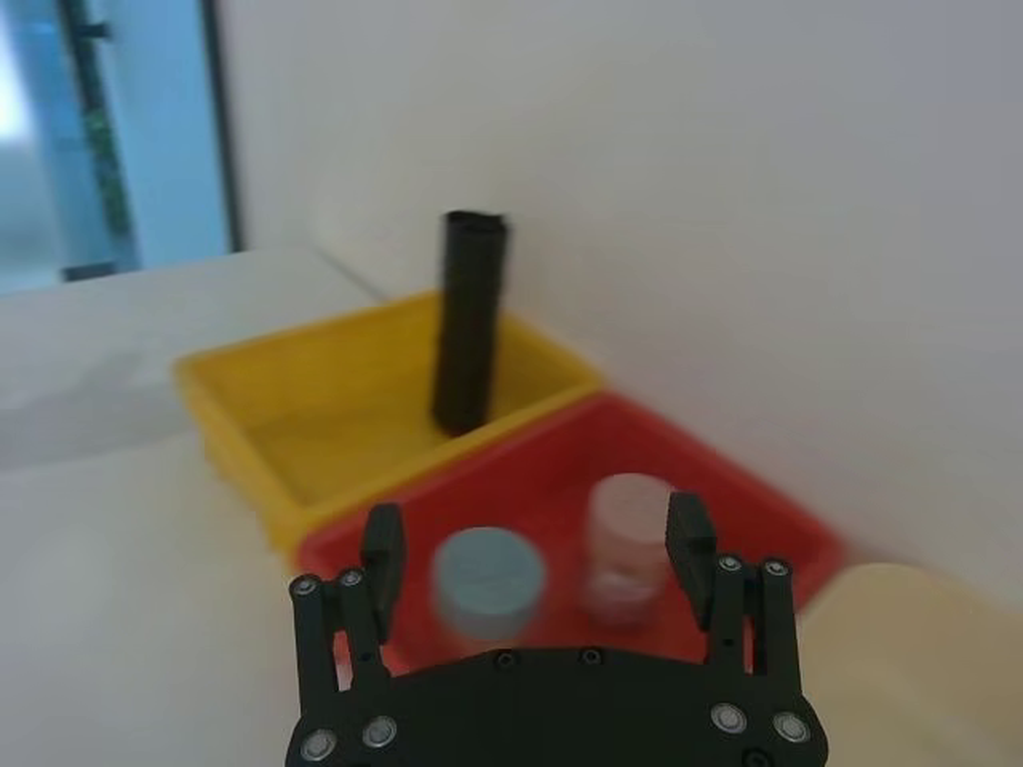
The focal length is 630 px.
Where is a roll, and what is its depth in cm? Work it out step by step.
Position in the image: (470, 320)
Edges: (440, 322), (498, 327)
Size in pixels = sqrt((498 - 440)^2 + (327 - 322)^2) = 58 px
Actual size: about 3.9 cm
Depth = focal length * actual size / size in pixels = 630 * 3.9 / 58 = 42.4 cm
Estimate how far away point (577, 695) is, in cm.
10.6
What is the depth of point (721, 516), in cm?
38.3
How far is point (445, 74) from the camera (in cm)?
48.9
